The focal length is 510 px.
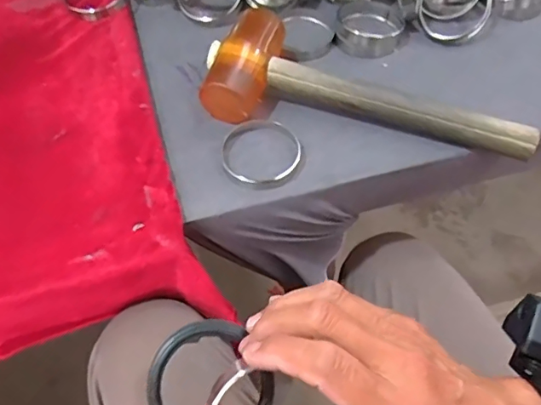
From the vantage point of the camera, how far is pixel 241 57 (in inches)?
18.34

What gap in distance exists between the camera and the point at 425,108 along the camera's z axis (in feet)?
1.490

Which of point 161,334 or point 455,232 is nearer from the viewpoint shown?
point 161,334

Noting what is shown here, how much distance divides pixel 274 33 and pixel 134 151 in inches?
6.97

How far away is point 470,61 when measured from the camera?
21.91 inches

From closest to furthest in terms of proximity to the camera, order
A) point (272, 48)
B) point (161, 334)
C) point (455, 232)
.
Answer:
point (161, 334) < point (272, 48) < point (455, 232)

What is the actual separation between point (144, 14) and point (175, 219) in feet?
0.969

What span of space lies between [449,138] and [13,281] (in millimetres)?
384

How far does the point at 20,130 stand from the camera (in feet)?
1.530

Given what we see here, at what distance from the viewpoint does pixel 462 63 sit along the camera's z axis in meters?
0.560

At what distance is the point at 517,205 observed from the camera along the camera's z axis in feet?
4.090

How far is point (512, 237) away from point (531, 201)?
0.320ft

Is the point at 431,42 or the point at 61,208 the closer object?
the point at 61,208

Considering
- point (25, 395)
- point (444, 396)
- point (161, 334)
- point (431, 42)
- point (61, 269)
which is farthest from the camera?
point (25, 395)

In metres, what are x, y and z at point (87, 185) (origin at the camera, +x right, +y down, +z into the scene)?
(-0.157, -0.015, 0.434)

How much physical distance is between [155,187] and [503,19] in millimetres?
423

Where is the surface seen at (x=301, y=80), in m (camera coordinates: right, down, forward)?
(0.028, -0.111, 0.468)

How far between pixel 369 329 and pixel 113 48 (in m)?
0.404

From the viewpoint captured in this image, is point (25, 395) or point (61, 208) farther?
point (25, 395)

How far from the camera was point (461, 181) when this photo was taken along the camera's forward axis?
49.7 centimetres

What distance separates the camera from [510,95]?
59.8 centimetres

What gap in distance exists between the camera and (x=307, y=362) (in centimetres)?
23.3

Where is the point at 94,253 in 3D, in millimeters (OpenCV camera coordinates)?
(-138, 40, 397)
